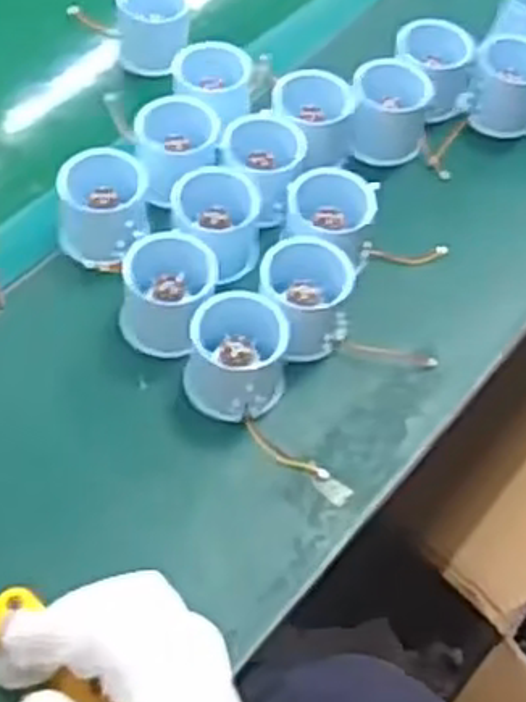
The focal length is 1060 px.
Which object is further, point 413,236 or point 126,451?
point 413,236

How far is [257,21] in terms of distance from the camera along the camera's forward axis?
844 millimetres

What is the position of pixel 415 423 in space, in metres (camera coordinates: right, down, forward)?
(0.086, 0.040, 0.614)

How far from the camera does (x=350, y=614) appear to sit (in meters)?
1.345

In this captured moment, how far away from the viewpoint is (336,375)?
24.71 inches

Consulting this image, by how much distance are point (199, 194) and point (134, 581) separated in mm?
259

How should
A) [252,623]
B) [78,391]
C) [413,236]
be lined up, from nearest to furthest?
[252,623]
[78,391]
[413,236]

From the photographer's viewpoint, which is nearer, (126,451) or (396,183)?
(126,451)

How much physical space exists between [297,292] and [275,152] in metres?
0.110

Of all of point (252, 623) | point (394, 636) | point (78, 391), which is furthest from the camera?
point (394, 636)

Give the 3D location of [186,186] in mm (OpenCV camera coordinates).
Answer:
(-47, -100, 635)

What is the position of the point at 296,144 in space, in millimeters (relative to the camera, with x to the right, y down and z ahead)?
(21, -132, 669)

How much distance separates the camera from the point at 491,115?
0.747m

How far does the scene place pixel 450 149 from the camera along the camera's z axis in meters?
0.735

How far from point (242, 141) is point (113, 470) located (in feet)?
0.739

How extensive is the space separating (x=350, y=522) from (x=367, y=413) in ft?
0.223

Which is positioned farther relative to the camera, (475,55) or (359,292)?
(475,55)

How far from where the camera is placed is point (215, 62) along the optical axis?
71.4 cm

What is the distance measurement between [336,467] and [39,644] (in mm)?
223

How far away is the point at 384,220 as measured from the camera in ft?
2.264

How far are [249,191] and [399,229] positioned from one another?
11.1 cm

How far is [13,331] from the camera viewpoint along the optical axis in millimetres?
626

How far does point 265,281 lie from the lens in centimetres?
60.9
